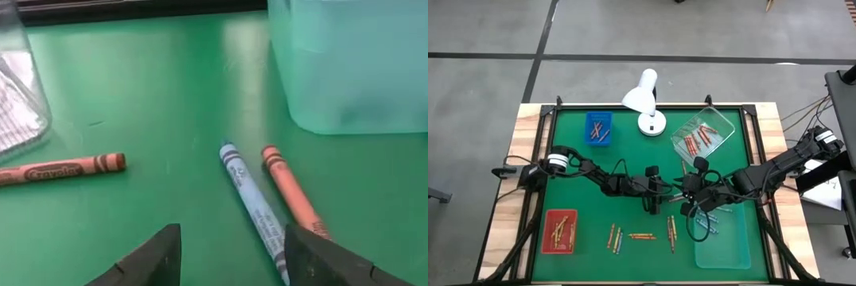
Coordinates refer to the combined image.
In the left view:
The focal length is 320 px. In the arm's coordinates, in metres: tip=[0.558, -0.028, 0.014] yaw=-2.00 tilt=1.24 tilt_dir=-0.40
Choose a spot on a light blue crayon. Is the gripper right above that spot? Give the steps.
Light blue crayon: pixel (252, 203)
Going straight down, the gripper lands at: (234, 262)
Error right in the picture ≈ 0.008 m
Error up in the picture ≈ 0.025 m
Picture right, in the arm's axes = (cos(yaw), sin(yaw)) = (cos(-2.00), sin(-2.00)) = (-0.416, -0.909)
Picture up, in the arm's axes = (-sin(yaw), cos(yaw)) = (0.909, -0.416)
Move = error right * picture right + error up * picture up = 0.008 * (-0.416, -0.909) + 0.025 * (0.909, -0.416) = (0.019, -0.018) m
Goal = tip + move = (0.558, -0.028) + (0.019, -0.018) = (0.577, -0.046) m
Distance to move = sqrt(0.019^2 + (-0.018)^2) = 0.026 m
Lined up (within 0.02 m)? 0.026 >= 0.02, so no
